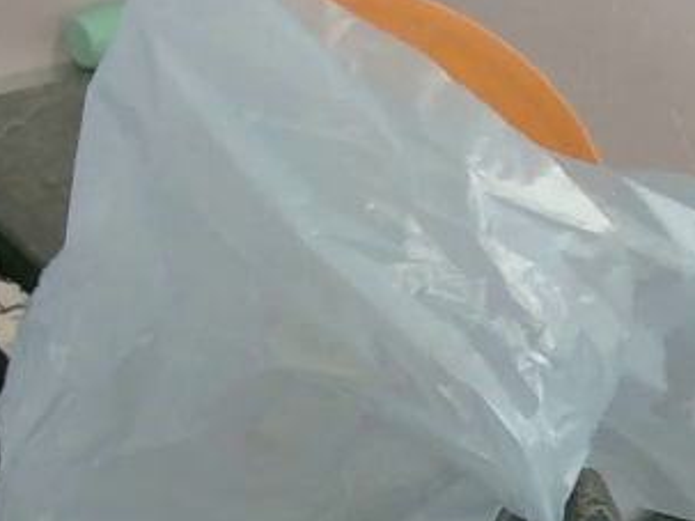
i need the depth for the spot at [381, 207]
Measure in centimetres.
15.3 cm
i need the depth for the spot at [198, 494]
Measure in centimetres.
18.8 cm
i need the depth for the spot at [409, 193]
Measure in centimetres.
15.3 cm
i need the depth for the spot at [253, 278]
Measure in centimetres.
16.6 cm
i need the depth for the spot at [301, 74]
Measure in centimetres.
16.3 cm
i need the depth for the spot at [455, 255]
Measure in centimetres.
14.7 cm
